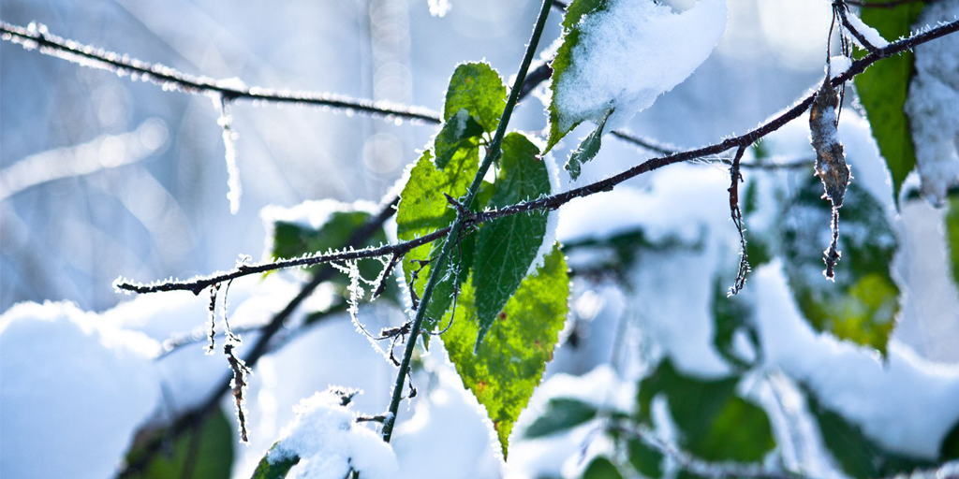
(1) Camera-to-green leaf seen at x=511, y=230 range? Measure in centimeters. Leave out the unit.
Solution: 20.3
(2) Now find how far the green leaf seen at x=511, y=230 is from the yellow-green leaf seen at x=510, y=343. Measure in centimeters. Leave out the unit.
Solution: 3.4
(3) Could you tell me how long the green leaf seen at x=511, y=230 is in the real world? Measure in centimeters. Leave out the unit.
Solution: 6.0
(4) need width of the yellow-green leaf seen at x=510, y=343
Measure in centimeters. Leave out the unit.
Solution: 3.2
(5) For this image, determine the depth of the yellow-green leaf seen at x=510, y=343. Measure in centimeters. Leave out the unit.
Solution: 21.1
